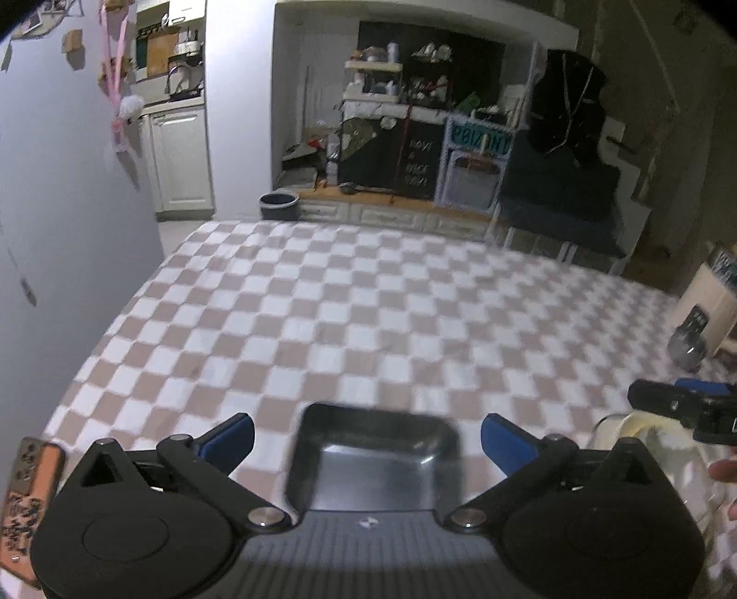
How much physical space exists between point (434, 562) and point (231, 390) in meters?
0.324

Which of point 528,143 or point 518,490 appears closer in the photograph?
point 518,490

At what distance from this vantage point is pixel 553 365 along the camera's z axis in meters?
0.402

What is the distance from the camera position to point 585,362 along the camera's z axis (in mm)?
410

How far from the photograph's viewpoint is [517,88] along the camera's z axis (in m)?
1.492

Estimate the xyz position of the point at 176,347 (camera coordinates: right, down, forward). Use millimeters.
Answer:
(-228, 12, 366)

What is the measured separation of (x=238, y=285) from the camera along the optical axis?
460 mm

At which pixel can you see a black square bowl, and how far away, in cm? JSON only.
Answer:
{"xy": [373, 461], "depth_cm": 29.0}

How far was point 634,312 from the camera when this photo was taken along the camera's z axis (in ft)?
1.707

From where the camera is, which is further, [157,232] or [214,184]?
[214,184]

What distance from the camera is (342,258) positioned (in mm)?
530

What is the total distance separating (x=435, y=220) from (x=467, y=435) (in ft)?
6.320

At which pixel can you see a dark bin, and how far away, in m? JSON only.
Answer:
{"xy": [279, 205], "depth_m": 1.805}

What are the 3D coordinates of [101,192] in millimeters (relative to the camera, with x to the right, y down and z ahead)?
(-734, -399, 670)

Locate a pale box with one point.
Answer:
(714, 286)

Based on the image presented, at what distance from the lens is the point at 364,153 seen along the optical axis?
1.858 meters

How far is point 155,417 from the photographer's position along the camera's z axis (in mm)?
295

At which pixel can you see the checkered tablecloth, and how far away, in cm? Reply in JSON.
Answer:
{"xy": [323, 323], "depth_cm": 42.0}

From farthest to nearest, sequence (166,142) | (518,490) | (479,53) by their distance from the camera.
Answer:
1. (166,142)
2. (479,53)
3. (518,490)

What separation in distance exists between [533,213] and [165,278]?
6.202 feet

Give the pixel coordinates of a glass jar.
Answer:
[689, 346]

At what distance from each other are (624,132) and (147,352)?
248.5cm

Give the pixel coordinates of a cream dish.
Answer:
[645,433]
